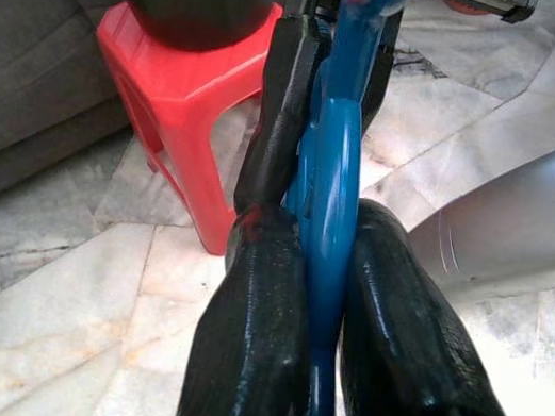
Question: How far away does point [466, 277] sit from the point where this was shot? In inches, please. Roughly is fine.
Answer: 12 inches

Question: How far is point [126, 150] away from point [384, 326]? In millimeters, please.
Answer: 1080 millimeters

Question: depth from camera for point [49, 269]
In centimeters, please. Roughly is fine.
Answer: 95 centimeters

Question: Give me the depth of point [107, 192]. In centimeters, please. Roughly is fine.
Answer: 102 centimeters

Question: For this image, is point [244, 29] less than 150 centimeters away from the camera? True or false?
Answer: True

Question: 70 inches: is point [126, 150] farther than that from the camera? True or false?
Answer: False

